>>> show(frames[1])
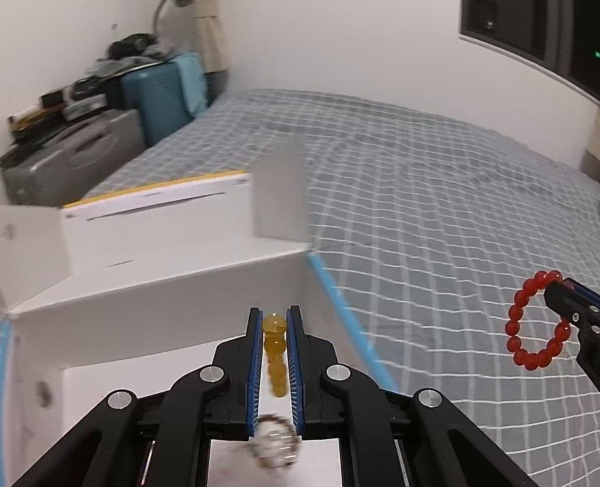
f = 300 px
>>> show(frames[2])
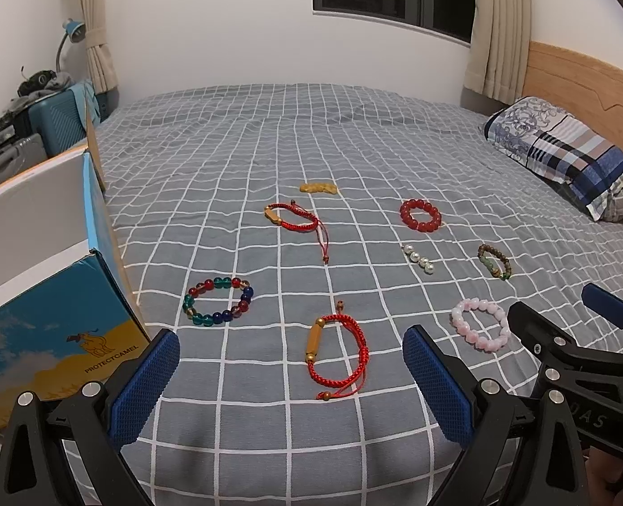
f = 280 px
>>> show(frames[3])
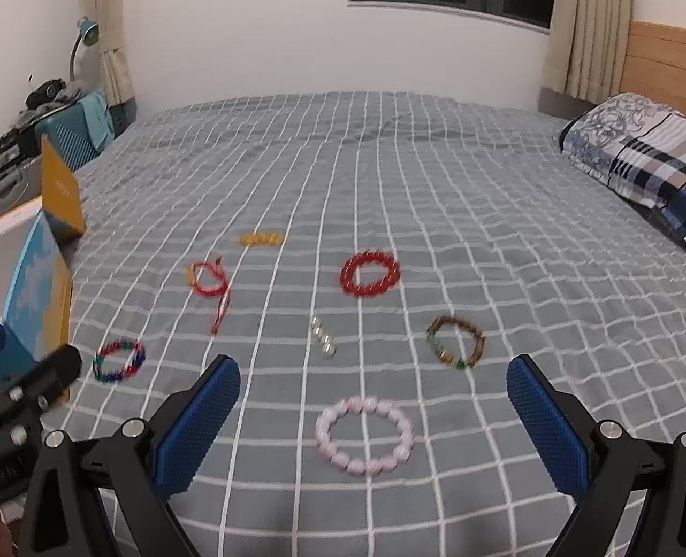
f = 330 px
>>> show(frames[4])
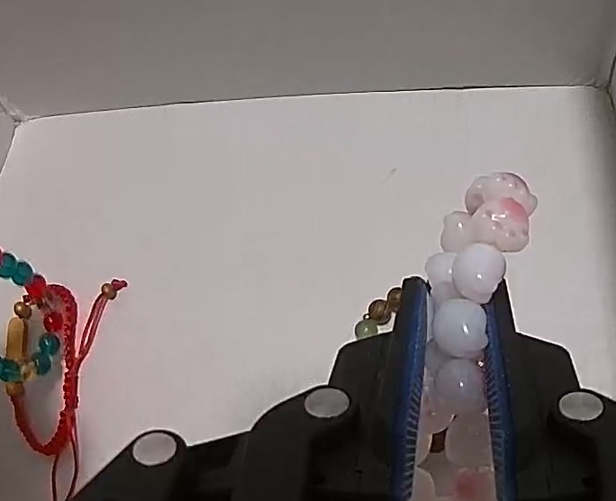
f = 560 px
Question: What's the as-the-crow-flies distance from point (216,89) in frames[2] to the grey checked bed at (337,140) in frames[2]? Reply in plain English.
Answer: The distance of point (216,89) in frames[2] from the grey checked bed at (337,140) in frames[2] is about 709 mm.

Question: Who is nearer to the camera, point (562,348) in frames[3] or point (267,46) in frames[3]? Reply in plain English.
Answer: Comparing how far point (562,348) in frames[3] and point (267,46) in frames[3] are from the camera, the nearer is point (562,348) in frames[3].

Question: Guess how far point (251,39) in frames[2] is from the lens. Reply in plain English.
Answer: Along the camera's viewing axis, point (251,39) in frames[2] is 913 mm out.

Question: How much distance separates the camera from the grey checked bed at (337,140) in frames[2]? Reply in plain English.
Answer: The distance between the lens and the grey checked bed at (337,140) in frames[2] is 680 mm.

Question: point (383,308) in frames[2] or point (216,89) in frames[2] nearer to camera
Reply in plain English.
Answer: Of point (383,308) in frames[2] and point (216,89) in frames[2], the camera is closer to point (383,308) in frames[2].

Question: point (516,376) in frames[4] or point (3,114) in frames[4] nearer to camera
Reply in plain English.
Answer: Of point (516,376) in frames[4] and point (3,114) in frames[4], the lower depth value goes to point (516,376) in frames[4].

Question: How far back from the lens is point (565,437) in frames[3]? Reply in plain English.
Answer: The camera depth at point (565,437) in frames[3] is 62 mm.

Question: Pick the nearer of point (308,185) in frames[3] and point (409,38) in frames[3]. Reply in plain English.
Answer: For point (308,185) in frames[3] versus point (409,38) in frames[3], closer to the camera is point (308,185) in frames[3].

